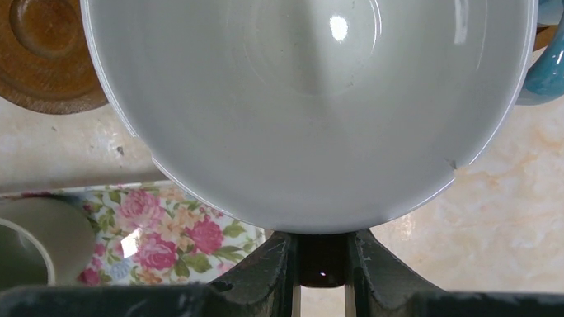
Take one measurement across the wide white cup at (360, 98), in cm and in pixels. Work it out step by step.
Actual size ≈ 10.8 cm
Edges: (108, 98), (516, 98)
Size in pixels = 516 - 108 = 408 px
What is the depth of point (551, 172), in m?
0.254
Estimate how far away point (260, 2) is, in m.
0.130
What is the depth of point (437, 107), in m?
0.112
